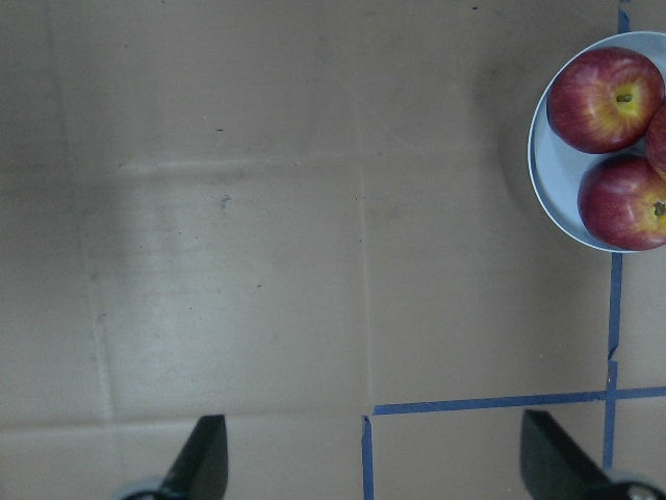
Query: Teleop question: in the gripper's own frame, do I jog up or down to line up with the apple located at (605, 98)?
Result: up
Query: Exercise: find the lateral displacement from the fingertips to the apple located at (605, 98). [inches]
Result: 7.1 to the right
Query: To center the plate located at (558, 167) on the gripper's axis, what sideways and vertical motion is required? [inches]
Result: 7.1 to the right, 4.1 up
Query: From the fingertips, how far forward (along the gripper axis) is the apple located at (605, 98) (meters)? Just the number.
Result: 0.205
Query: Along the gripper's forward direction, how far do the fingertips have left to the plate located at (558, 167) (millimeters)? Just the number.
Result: 272
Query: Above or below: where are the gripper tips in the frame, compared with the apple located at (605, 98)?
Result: below
